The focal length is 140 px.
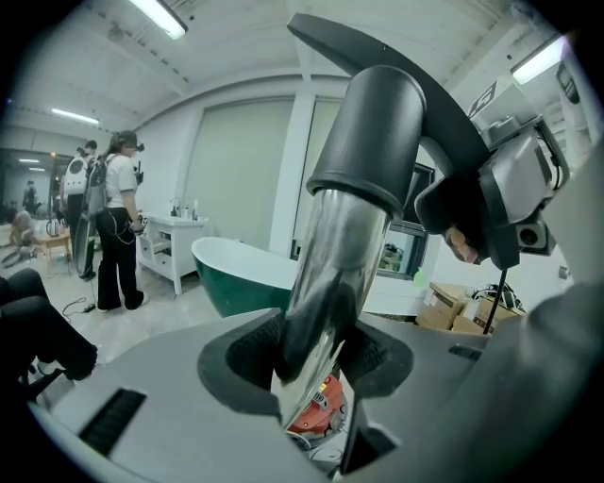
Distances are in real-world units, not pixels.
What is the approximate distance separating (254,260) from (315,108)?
6.310 ft

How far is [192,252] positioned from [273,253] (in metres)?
0.793

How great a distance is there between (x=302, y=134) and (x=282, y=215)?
2.988ft

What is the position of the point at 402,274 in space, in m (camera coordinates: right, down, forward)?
(1.239, 0.457, 1.560)

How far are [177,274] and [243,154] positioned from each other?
157.2cm

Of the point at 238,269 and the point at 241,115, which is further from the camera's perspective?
the point at 241,115

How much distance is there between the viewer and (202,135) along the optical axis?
159.0cm

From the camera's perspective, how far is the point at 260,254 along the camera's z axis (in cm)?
135.7

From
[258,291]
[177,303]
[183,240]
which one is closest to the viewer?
[258,291]

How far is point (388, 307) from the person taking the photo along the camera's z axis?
4.432 ft

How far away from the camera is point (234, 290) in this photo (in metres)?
0.785

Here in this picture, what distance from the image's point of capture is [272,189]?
156.5 centimetres

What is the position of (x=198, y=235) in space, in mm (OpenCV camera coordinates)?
(-1188, -39, 1394)

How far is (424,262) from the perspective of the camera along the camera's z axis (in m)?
1.450

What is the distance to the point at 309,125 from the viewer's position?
136.5 centimetres

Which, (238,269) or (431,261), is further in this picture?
(431,261)

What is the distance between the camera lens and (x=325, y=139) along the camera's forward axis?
1.442m

